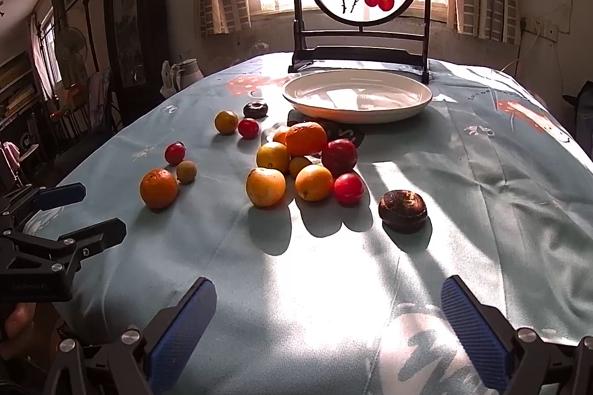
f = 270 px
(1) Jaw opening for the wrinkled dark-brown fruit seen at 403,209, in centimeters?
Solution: 4.2
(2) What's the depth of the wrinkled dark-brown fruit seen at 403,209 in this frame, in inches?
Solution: 8.8
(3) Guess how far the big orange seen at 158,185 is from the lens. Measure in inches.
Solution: 9.8
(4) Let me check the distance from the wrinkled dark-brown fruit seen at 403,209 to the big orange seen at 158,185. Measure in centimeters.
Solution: 24.9
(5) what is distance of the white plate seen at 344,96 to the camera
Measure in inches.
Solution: 18.6
